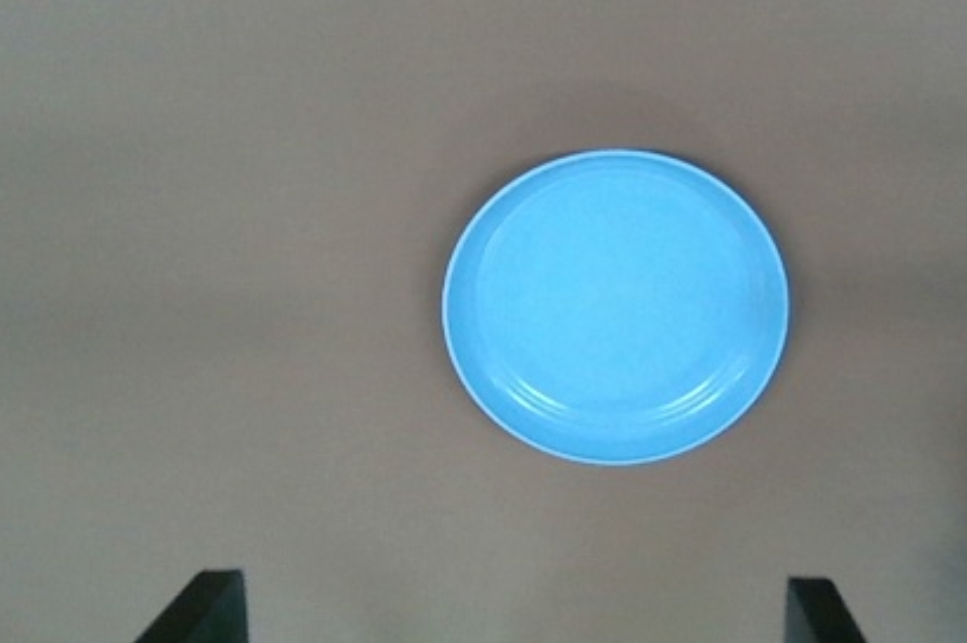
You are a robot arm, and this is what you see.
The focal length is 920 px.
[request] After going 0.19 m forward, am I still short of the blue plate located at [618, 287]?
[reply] yes
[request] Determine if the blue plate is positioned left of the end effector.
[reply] no
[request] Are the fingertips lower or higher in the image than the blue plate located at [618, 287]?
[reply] lower
